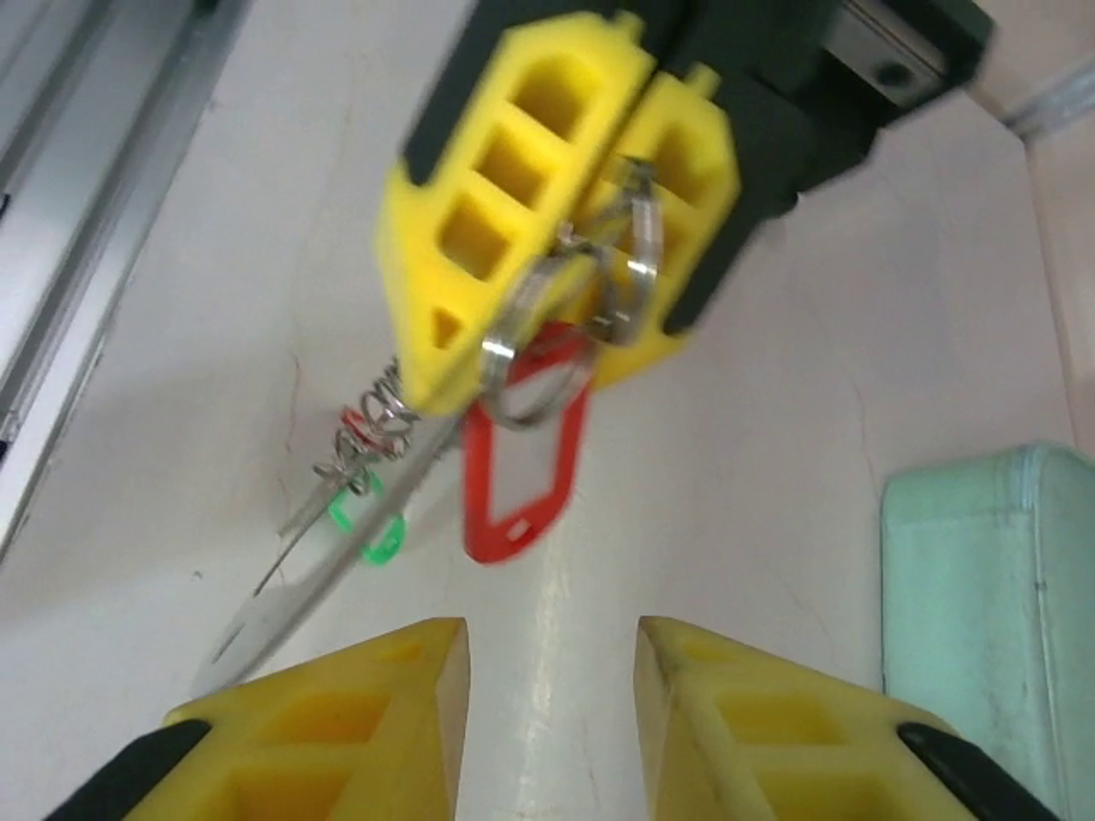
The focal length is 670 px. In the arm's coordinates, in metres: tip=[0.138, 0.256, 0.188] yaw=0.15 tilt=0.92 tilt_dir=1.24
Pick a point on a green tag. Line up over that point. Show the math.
Green tag: pixel (380, 534)
Spot straight below the gripper: (292, 637)
Error right in the picture ≈ 0.028 m
Error up in the picture ≈ 0.039 m
Picture right, in the arm's axes = (cos(yaw), sin(yaw)) = (cos(0.15), sin(0.15)) = (0.989, 0.149)
Picture up, in the arm's axes = (-sin(yaw), cos(yaw)) = (-0.149, 0.989)
Move = error right · picture right + error up · picture up = 0.028 · (0.989, 0.149) + 0.039 · (-0.149, 0.989) = (0.022, 0.043) m
Goal = tip + move = (0.138, 0.256) + (0.022, 0.043) = (0.160, 0.299) m
Length of the move = √(0.022² + 0.043²) = 0.048 m
Lined up before moving (within 0.02 m)? 0.048 ≥ 0.02, so no
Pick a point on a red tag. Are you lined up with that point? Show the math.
Red tag: pixel (522, 471)
Spot straight below the gripper: (292, 637)
Error right in the picture ≈ 0.091 m
Error up in the picture ≈ 0.072 m
Picture right, in the arm's axes = (cos(yaw), sin(yaw)) = (cos(0.15), sin(0.15)) = (0.989, 0.149)
Picture up, in the arm's axes = (-sin(yaw), cos(yaw)) = (-0.149, 0.989)
Move = error right · picture right + error up · picture up = 0.091 · (0.989, 0.149) + 0.072 · (-0.149, 0.989) = (0.079, 0.085) m
Goal = tip + move = (0.138, 0.256) + (0.079, 0.085) = (0.217, 0.341) m
Length of the move = √(0.079² + 0.085²) = 0.116 m
Lined up (within 0.02 m)? 0.116 ≥ 0.02, so no
